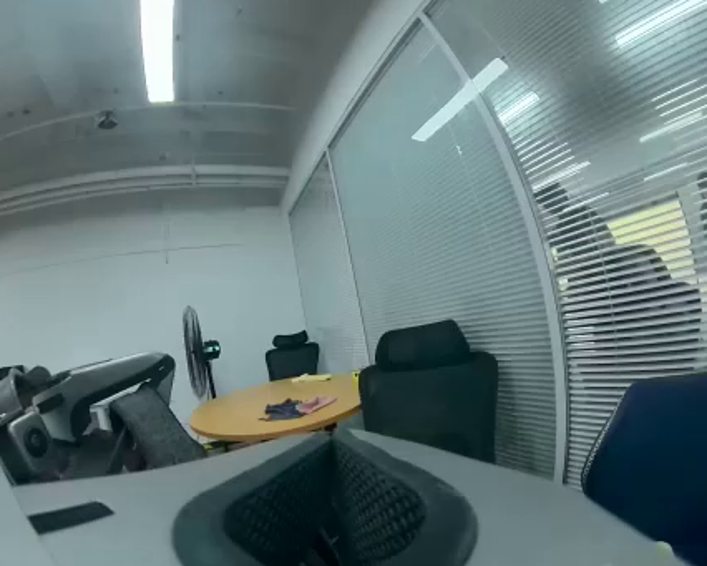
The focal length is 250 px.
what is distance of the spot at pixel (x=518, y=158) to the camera 0.71 meters.
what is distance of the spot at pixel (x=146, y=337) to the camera 1.91 meters.
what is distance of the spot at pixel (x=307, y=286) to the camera 2.31 meters.
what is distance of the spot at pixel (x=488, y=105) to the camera 0.75 meters.
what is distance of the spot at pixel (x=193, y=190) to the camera 2.44 meters.
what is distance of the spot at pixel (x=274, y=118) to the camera 2.41 meters.
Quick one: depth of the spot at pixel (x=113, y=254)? 1.93 meters.
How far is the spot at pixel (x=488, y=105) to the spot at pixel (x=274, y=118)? 2.41 meters.
